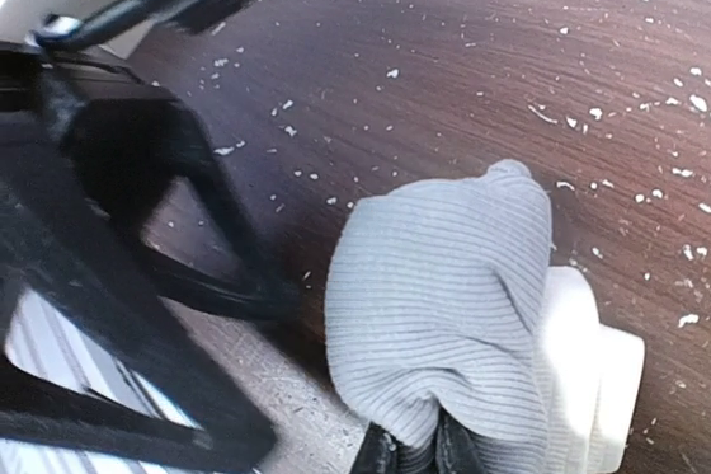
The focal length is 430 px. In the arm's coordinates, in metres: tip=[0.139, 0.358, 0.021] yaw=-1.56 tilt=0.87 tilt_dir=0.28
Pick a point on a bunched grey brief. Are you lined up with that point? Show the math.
Bunched grey brief: pixel (438, 327)
Spot straight below the gripper: (419, 428)
Gap right in the picture: about 0.010 m
Gap up in the picture: about 0.023 m
Picture right, in the arm's axes = (cos(yaw), sin(yaw)) = (cos(-1.56), sin(-1.56)) = (0.011, -1.000)
Picture up, in the arm's axes = (-sin(yaw), cos(yaw)) = (1.000, 0.011)
Move = gap right * picture right + gap up * picture up = 0.010 * (0.011, -1.000) + 0.023 * (1.000, 0.011) = (0.023, -0.010) m
Target = tip + move = (0.139, 0.358) + (0.023, -0.010) = (0.162, 0.348) m
Distance to move = sqrt(0.023^2 + (-0.010)^2) = 0.025 m
Lined up (within 0.02 m)? 0.025 >= 0.02, so no
